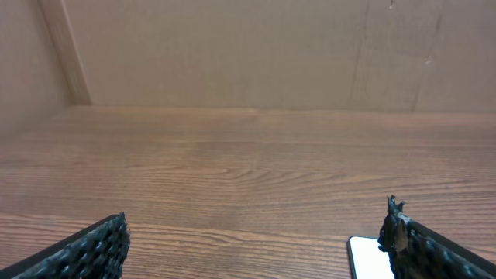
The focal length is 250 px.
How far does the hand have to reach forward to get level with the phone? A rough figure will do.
11 centimeters
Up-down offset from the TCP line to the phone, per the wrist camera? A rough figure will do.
16 centimeters down
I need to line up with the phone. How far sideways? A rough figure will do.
13 centimeters to the right
